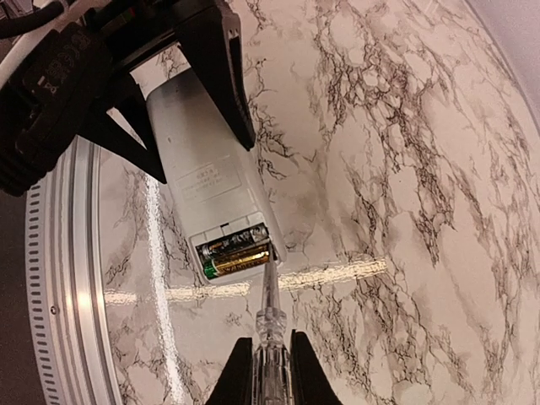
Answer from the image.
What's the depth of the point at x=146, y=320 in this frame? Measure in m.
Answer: Around 0.279 m
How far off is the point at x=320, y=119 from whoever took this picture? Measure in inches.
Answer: Around 13.3 in
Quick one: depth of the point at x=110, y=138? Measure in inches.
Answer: Around 5.6 in
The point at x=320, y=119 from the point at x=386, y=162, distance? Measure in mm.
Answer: Around 95 mm
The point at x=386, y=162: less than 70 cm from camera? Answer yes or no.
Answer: Yes
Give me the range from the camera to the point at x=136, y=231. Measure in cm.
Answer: Around 30.2 cm
